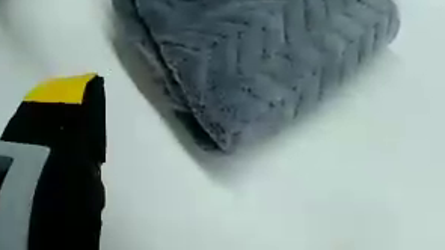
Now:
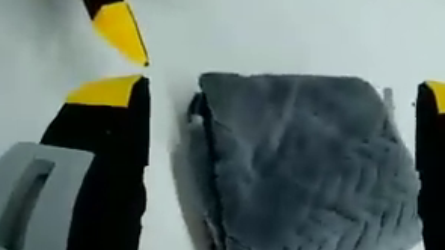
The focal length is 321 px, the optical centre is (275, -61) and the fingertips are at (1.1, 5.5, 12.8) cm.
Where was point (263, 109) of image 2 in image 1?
out of view
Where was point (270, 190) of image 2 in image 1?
[195, 9]
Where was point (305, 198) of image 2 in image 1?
out of view
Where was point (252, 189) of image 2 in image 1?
[175, 8]
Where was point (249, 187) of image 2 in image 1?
[171, 8]
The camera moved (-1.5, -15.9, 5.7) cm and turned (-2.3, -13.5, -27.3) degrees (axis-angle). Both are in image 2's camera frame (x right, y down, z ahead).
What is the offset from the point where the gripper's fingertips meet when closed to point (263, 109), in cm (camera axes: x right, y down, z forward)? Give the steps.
Same point in image 1: out of view, so can't triangulate
Depth by eye ≈ 22.8 cm
Right of the camera ≈ -1.0 cm
Down from the camera ≈ 13.4 cm
Offset = (right, down, depth) − fingertips = (-1.0, 13.4, 22.8) − (1.1, 5.5, 12.8) = (-2.1, 7.9, 10.0) cm
Between the fingers? no
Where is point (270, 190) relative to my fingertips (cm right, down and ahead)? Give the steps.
Same point in image 1: (195, 9)
Lens distortion: too large to triangulate
Depth by eye ≈ 17.3 cm
Right of the camera ≈ -0.3 cm
Down from the camera ≈ 17.5 cm
Offset = (right, down, depth) − fingertips = (-0.3, 17.5, 17.3) − (1.1, 5.5, 12.8) = (-1.4, 12.0, 4.5) cm
Between the fingers? no
